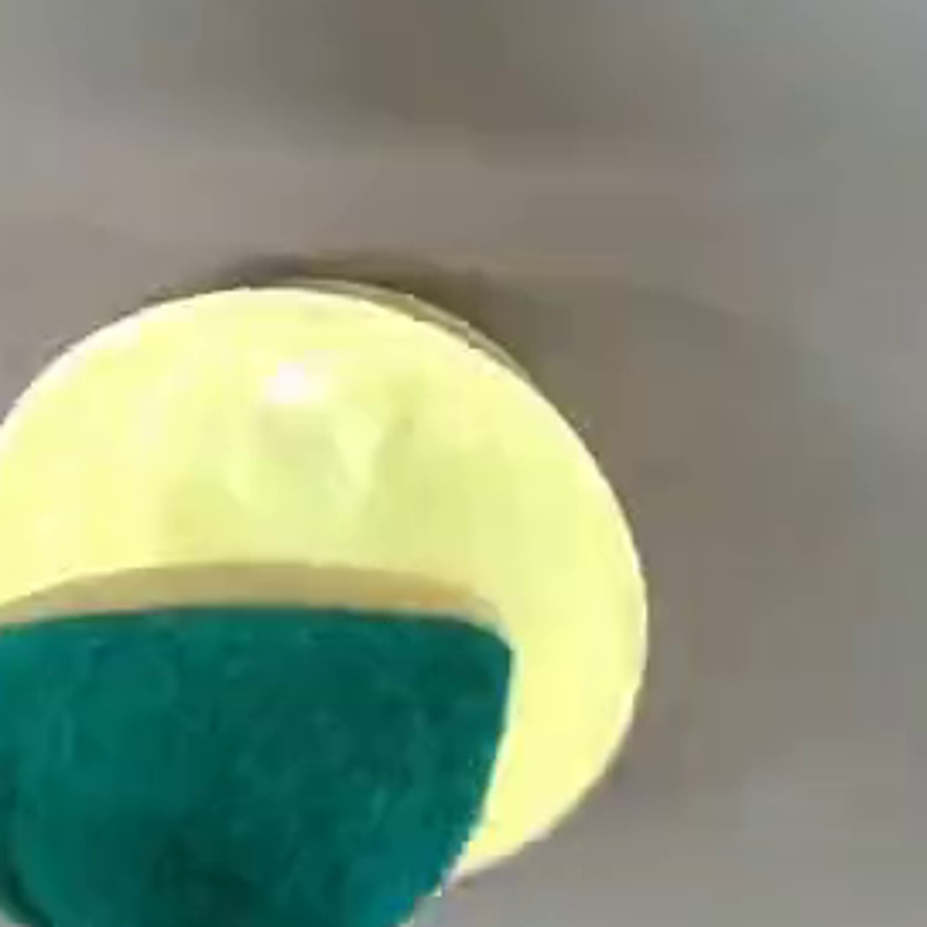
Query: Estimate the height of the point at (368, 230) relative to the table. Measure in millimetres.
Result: 0 millimetres
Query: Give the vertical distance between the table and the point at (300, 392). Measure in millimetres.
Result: 29 millimetres
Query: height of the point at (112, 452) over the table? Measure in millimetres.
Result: 33 millimetres
